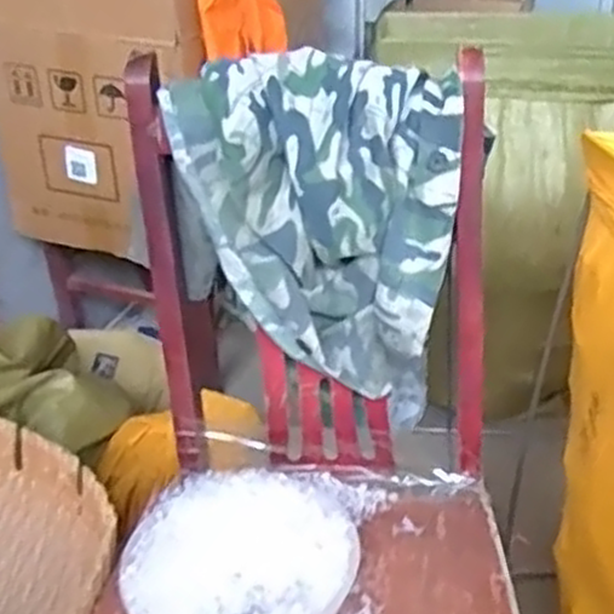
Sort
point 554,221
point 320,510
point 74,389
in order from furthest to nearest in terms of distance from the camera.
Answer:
point 554,221, point 74,389, point 320,510

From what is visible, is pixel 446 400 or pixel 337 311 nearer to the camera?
pixel 337 311

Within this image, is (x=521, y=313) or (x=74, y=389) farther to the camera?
(x=521, y=313)

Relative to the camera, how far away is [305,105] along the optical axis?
76.8cm

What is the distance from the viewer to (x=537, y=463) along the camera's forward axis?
1.54 meters

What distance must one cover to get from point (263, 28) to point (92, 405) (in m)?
0.71

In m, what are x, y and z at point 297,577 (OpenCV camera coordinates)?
(-0.009, 0.264, 0.835)

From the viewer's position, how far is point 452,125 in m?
0.77

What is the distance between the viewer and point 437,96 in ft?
2.54

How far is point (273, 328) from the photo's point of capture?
0.84 m

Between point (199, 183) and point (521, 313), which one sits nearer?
point (199, 183)

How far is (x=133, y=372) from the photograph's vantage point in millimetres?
1968

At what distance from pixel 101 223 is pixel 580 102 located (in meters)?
0.91

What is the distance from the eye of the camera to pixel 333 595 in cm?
78.7

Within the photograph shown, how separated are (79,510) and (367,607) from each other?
1.219 ft

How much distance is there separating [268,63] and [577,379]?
1.634 ft

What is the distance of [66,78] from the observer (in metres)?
1.42

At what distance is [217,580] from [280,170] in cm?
39.9

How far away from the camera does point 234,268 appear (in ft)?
2.69

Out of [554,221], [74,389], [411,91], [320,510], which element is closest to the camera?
[411,91]

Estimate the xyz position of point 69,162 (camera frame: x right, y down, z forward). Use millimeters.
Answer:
(-416, -254, 1482)

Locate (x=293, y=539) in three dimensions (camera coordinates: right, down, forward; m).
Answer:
(-0.012, 0.231, 0.846)

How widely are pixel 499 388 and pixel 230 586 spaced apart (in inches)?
39.90
